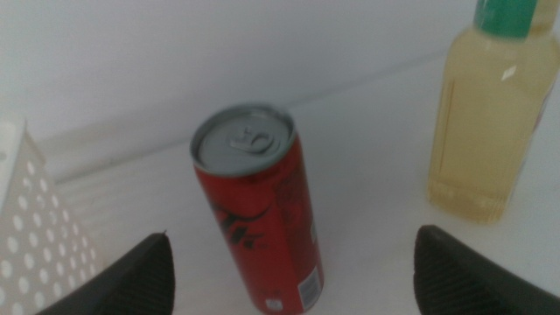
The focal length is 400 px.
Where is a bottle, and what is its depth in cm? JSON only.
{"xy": [502, 64], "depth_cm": 23.3}
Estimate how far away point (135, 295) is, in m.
0.09
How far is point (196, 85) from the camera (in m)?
0.42
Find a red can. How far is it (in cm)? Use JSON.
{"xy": [246, 147], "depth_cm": 18.6}
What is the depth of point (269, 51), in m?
0.42
